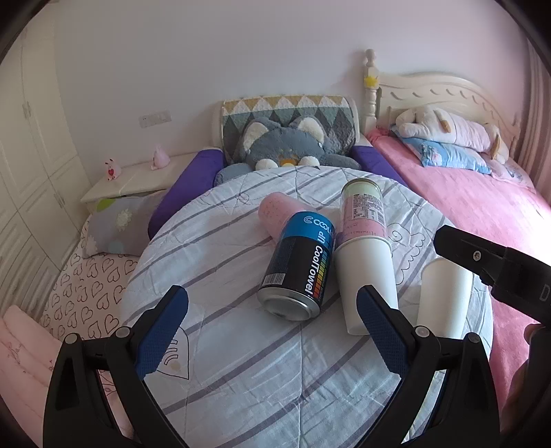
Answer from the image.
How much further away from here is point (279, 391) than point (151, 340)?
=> 8.7cm.
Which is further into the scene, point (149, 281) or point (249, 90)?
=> Point (249, 90).
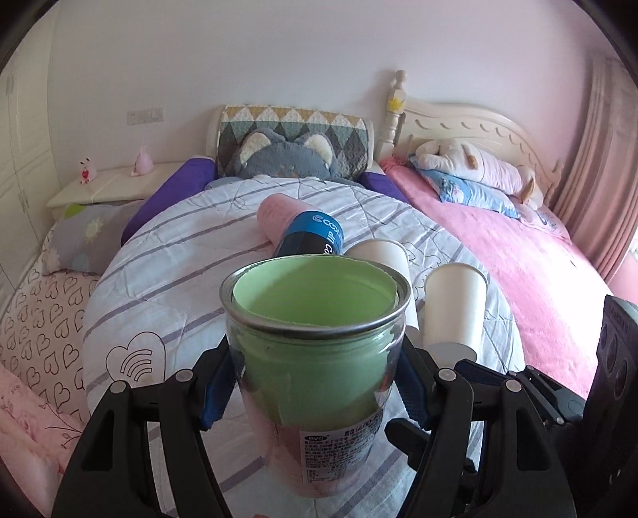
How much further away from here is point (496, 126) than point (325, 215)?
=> 77.2cm.
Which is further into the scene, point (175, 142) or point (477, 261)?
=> Point (175, 142).
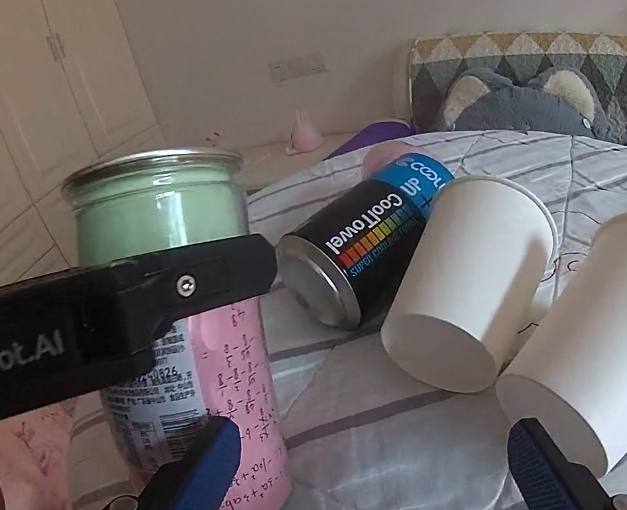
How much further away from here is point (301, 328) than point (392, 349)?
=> 6.6cm.
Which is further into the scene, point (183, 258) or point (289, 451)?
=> Point (289, 451).
